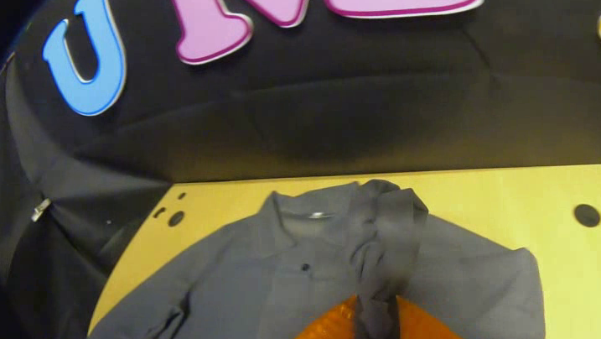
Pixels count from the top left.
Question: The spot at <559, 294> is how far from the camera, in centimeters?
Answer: About 16 cm

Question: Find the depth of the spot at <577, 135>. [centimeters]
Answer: About 26 cm

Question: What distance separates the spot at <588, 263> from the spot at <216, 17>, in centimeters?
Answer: About 56 cm

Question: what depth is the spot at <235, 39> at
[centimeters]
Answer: About 27 cm

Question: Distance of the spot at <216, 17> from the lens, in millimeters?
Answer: About 249 mm

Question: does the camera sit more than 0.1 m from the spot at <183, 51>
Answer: Yes

